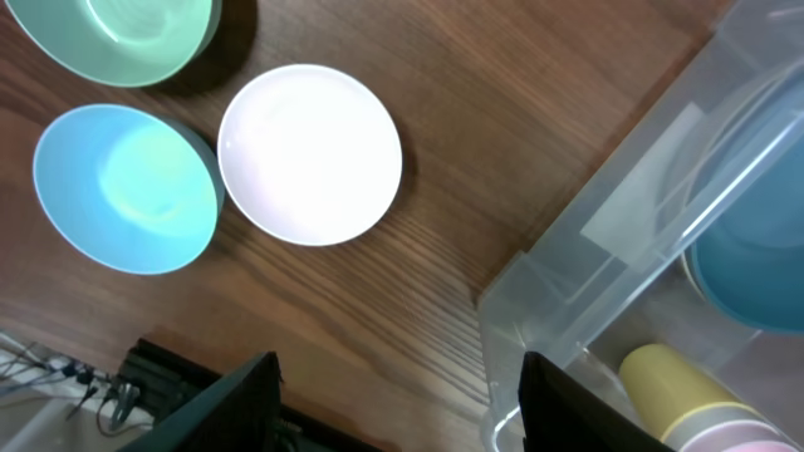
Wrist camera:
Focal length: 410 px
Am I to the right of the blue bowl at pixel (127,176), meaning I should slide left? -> yes
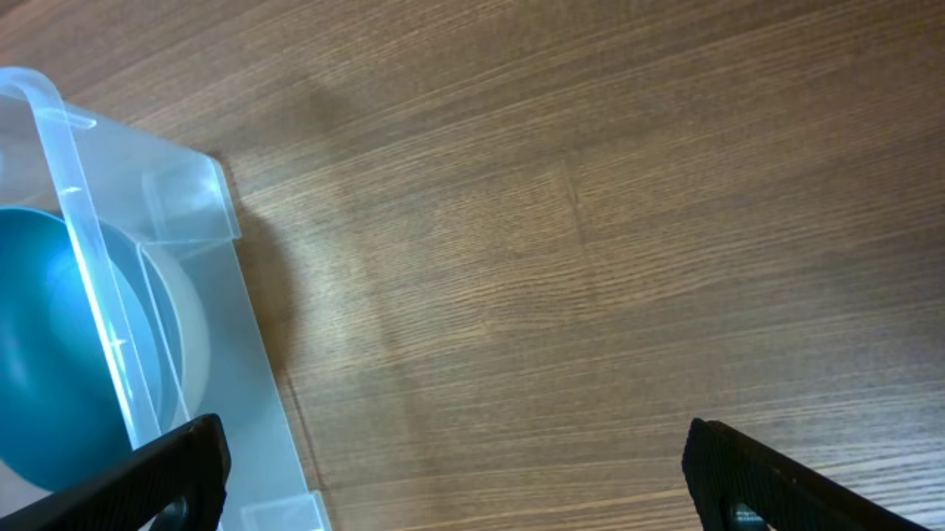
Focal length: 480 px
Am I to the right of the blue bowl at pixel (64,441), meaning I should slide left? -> yes
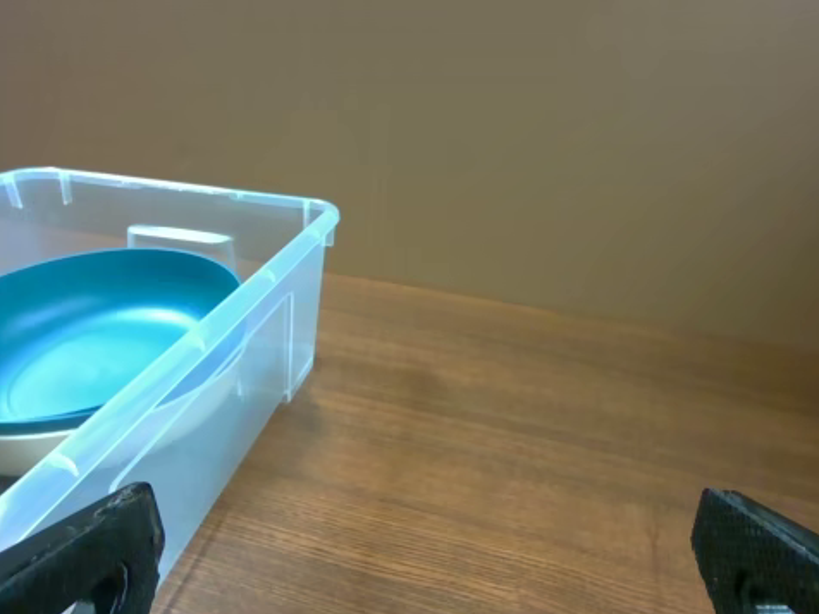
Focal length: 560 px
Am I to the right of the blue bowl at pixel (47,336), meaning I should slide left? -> yes
